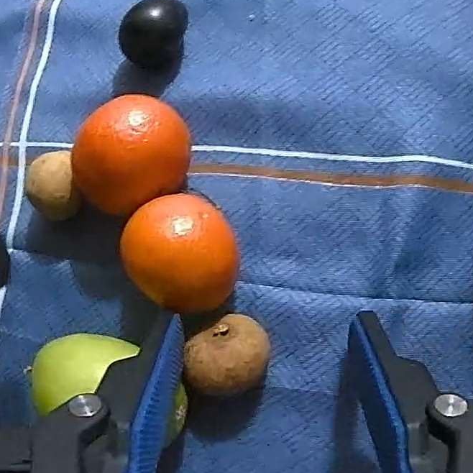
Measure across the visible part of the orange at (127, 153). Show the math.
Physical size ≈ 3.7 cm
Edges: (74, 179), (186, 125)
Apparent size = √((186 − 74)² + (179 − 125)²) = 124 px
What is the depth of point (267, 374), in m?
0.131
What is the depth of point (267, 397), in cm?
13.0
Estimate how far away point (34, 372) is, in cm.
11.3
